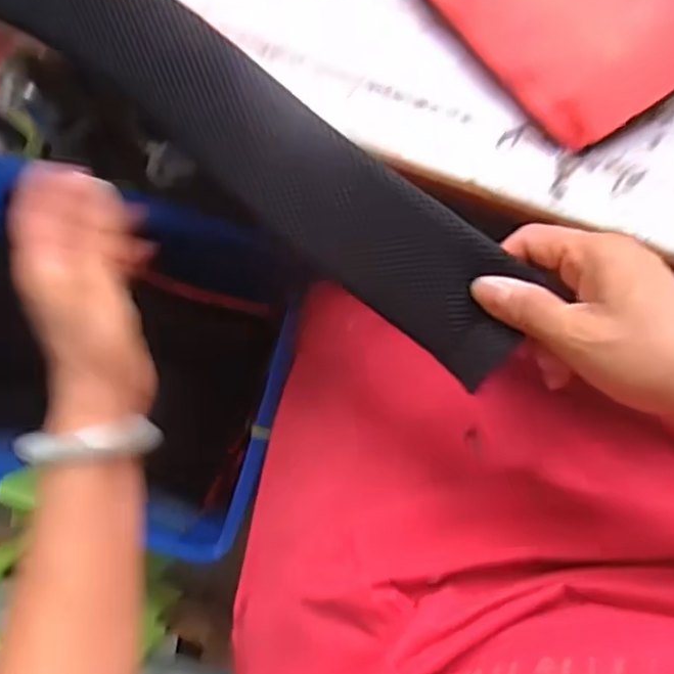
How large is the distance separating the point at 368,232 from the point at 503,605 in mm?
211

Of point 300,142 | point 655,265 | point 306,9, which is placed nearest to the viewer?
point 655,265

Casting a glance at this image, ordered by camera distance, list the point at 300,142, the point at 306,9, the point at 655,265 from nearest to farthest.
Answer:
the point at 655,265 < the point at 300,142 < the point at 306,9

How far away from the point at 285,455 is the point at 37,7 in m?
0.311

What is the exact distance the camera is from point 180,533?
3.001 feet

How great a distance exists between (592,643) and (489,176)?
0.246 metres

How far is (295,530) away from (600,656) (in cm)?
18.5

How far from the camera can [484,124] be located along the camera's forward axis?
37.9cm

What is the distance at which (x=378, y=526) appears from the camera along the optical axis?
1.313ft

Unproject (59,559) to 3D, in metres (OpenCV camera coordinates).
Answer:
(-0.143, 0.115, 0.328)

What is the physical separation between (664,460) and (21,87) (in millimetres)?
730

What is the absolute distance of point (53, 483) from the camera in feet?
1.080

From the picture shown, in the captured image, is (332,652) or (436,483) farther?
(436,483)

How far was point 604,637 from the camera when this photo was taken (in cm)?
31.5

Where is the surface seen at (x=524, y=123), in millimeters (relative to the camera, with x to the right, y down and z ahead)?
(103, -118, 377)

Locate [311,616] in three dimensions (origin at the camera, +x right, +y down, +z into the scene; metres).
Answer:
(-0.015, 0.162, 0.377)

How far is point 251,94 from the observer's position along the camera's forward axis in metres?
0.357

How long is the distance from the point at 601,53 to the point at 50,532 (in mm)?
380

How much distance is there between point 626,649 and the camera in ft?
1.003

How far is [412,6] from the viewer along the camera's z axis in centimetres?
38.0

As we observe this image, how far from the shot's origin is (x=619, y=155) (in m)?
0.377

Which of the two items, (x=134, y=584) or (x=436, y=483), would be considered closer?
(x=134, y=584)
